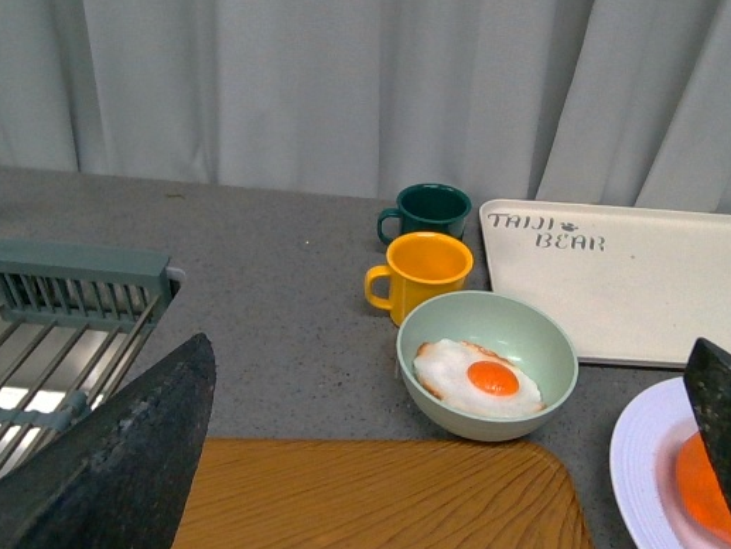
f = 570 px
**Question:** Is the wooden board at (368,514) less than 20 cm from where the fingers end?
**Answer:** No

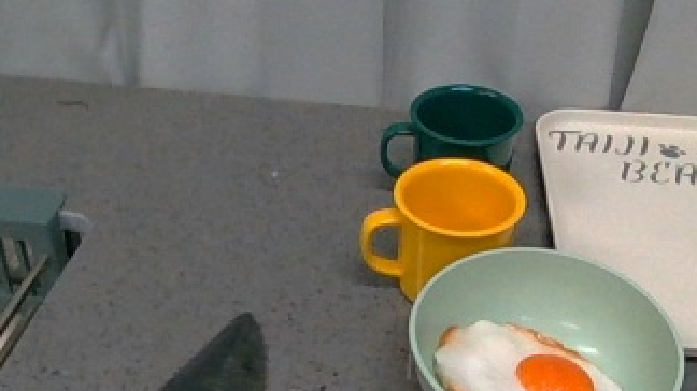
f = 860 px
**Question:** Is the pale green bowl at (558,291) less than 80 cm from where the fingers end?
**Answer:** Yes

